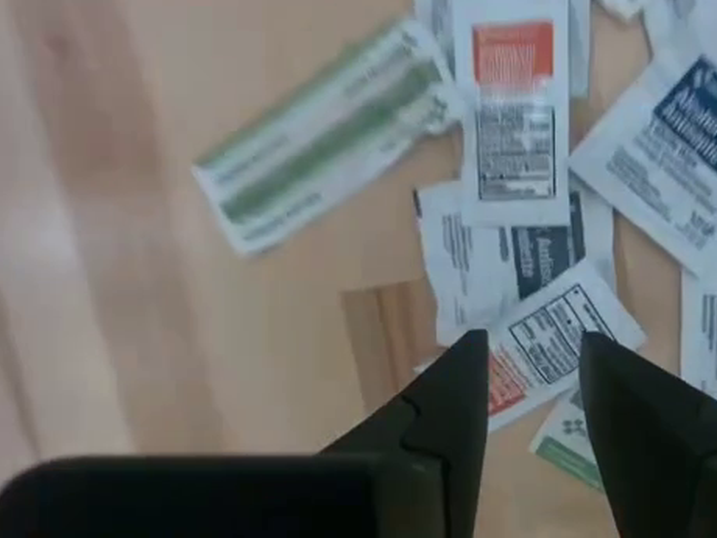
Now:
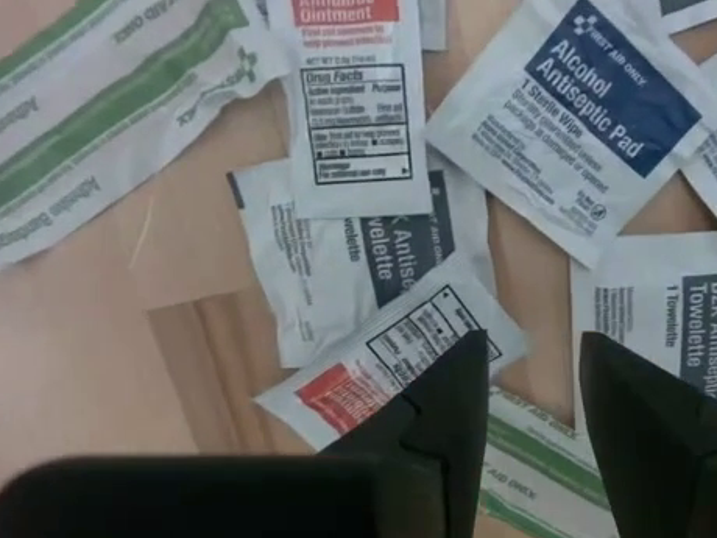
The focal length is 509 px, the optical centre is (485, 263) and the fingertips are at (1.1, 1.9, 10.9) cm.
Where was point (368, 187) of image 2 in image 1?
[520, 203]
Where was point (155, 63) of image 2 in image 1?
[370, 108]
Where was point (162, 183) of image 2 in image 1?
[365, 196]
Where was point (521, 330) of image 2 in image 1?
[638, 325]
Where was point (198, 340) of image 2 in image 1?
[375, 319]
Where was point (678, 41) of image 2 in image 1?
out of view
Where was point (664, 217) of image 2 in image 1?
out of view
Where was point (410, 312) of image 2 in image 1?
[546, 305]
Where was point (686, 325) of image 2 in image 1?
out of view
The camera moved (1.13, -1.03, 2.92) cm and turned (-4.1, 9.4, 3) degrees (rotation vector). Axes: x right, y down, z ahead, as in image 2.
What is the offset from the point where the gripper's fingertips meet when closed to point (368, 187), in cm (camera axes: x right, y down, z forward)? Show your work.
In image 1: (520, 203)
Lens distortion: small
Corrected for the turn = (520, 203) rotated by (4.1, -9.4, -3) degrees = (432, 166)
Shift in x = 432 − 368 = 64 px
Pixels from centre = 432 − 485 = -53 px
Depth = (focal length × move right − pixels from centre × move ahead) ÷ shift = (509 × 1.13 − (-53) × 2.92) ÷ 64 = (575.17 − (-154.76)) ÷ 64 = 729.93 ÷ 64 = 11.4 cm
Right of the camera = (x − centre x) × depth ÷ focal length = (368 − 485) × 11.4 ÷ 509 = -2.6 cm
Down from the camera = (y − centre y) × depth ÷ focal length = (187 − 263) × 11.4 ÷ 509 = -1.7 cm
Offset = (right, down, depth) − fingertips = (-2.6, -1.7, 11.4) − (1.1, 1.9, 10.9) = (-3.7, -3.6, 0.5) cm
Would the fingertips close on that exact spot? no
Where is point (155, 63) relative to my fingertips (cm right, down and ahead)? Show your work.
In image 1: (370, 108)
Lens distortion: small
Corrected for the turn = (370, 108) rotated by (4.1, -9.4, -3) degrees = (264, 66)
Shift in x = 264 − 155 = 109 px
Pixels from centre = 264 − 485 = -221 px
Depth = (focal length × move right − pixels from centre × move ahead) ÷ shift = (509 × 1.13 − (-221) × 2.92) ÷ 109 = (575.17 − (-645.32)) ÷ 109 = 1220.49 ÷ 109 = 11.2 cm
Right of the camera ≈ -7.4 cm
Down from the camera ≈ -4.5 cm
Offset = (right, down, depth) − fingertips = (-7.4, -4.5, 11.2) − (1.1, 1.9, 10.9) = (-8.5, -6.4, 0.3) cm
Would the fingertips close on that exact spot? no
